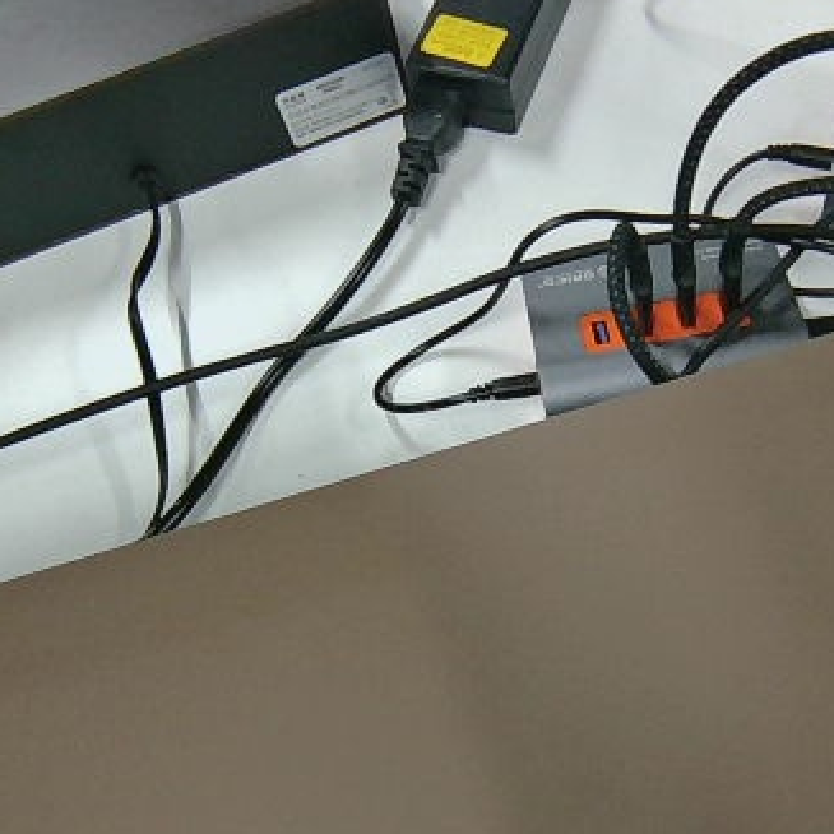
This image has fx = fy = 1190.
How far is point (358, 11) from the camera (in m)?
0.45
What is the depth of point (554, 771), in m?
0.30
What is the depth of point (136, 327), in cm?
43.0
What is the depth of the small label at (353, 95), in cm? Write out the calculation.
Actual size ≈ 4.9 cm
Opposite edges: (286, 122), (400, 77)
Apparent size = √((400 - 286)² + (122 - 77)²) = 123 px
Depth = focal length · actual size / apparent size = 1190 · 4.9 / 123 = 47.4 cm
